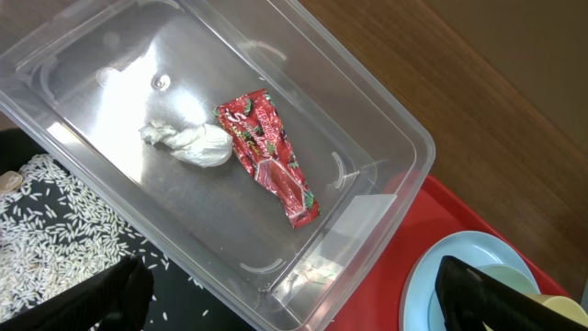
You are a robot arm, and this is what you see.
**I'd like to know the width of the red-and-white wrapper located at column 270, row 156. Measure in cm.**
about 4.6 cm

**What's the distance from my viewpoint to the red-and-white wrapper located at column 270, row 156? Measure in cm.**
about 28.3 cm

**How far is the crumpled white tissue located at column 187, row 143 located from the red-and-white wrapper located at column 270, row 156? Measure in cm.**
about 7.5 cm

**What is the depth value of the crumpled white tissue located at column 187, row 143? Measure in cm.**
about 24.7 cm

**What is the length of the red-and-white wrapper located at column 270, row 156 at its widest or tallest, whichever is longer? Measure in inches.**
about 5.3 in

